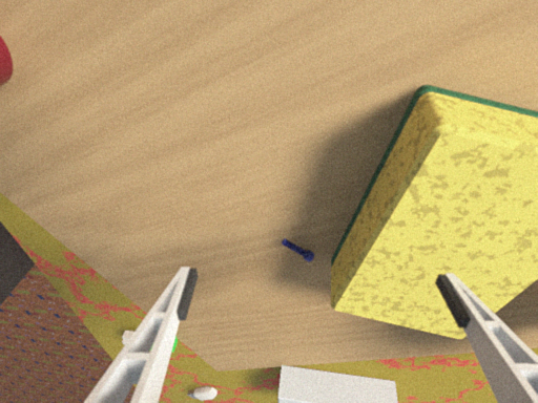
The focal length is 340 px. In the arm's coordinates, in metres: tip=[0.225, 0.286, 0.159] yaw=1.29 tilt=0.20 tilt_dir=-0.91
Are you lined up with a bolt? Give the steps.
Bolt: pixel (298, 250)
Spot straight below the gripper: (321, 165)
Gap right in the image ≈ -0.007 m
Gap up in the image ≈ -0.056 m
Image right, in the arm's axes = (cos(yaw), sin(yaw)) = (cos(1.29), sin(1.29)) = (0.277, 0.961)
Image up, in the arm's axes = (-sin(yaw), cos(yaw)) = (-0.961, 0.277)
Move = gap right * image right + gap up * image up = -0.007 * (0.277, 0.961) + (-0.056) * (-0.961, 0.277) = (0.052, -0.022) m
New position = tip + move = (0.225, 0.286) + (0.052, -0.022) = (0.277, 0.264) m
Length of the move = sqrt(0.052^2 + (-0.022)^2) = 0.056 m
Lined up (within 0.02 m)? 0.056 >= 0.02, so no
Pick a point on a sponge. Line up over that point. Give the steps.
Sponge: pixel (443, 213)
Spot straight below the gripper: (321, 165)
Gap right in the image ≈ 0.045 m
Gap up in the image ≈ 0.007 m (as if seen from straight overhead; perspective puts the point's pixel below the landing spot)
Image right, in the arm's axes = (cos(yaw), sin(yaw)) = (cos(1.29), sin(1.29)) = (0.277, 0.961)
Image up, in the arm's axes = (-sin(yaw), cos(yaw)) = (-0.961, 0.277)
Move = gap right * image right + gap up * image up = 0.045 * (0.277, 0.961) + 0.007 * (-0.961, 0.277) = (0.006, 0.045) m
New position = tip + move = (0.225, 0.286) + (0.006, 0.045) = (0.231, 0.331) m
Length of the move = sqrt(0.006^2 + 0.045^2) = 0.045 m
Lined up before moving (within 0.02 m)? 0.045 >= 0.02, so no
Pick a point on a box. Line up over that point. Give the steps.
Box: pixel (332, 387)
Spot straight below the gripper: (321, 165)
Gap right in the image ≈ 0.034 m
Gap up in the image ≈ -0.217 m
Image right, in the arm's axes = (cos(yaw), sin(yaw)) = (cos(1.29), sin(1.29)) = (0.277, 0.961)
Image up, in the arm's axes = (-sin(yaw), cos(yaw)) = (-0.961, 0.277)
Move = gap right * image right + gap up * image up = 0.034 * (0.277, 0.961) + (-0.217) * (-0.961, 0.277) = (0.218, -0.027) m
New position = tip + move = (0.225, 0.286) + (0.218, -0.027) = (0.443, 0.259) m
Length of the move = sqrt(0.218^2 + (-0.027)^2) = 0.220 m
Lined up before moving (within 0.02 m)? 0.220 >= 0.02, so no
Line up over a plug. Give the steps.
Plug: pixel (203, 393)
Spot straight below the gripper: (321, 165)
Gap right in the image ≈ -0.091 m
Gap up in the image ≈ -0.297 m
Image right, in the arm's axes = (cos(yaw), sin(yaw)) = (cos(1.29), sin(1.29)) = (0.277, 0.961)
Image up, in the arm's axes = (-sin(yaw), cos(yaw)) = (-0.961, 0.277)
Move = gap right * image right + gap up * image up = -0.091 * (0.277, 0.961) + (-0.297) * (-0.961, 0.277) = (0.260, -0.170) m
New position = tip + move = (0.225, 0.286) + (0.260, -0.170) = (0.485, 0.116) m
Length of the move = sqrt(0.260^2 + (-0.170)^2) = 0.311 m
Lined up before moving (within 0.02 m)? 0.311 >= 0.02, so no
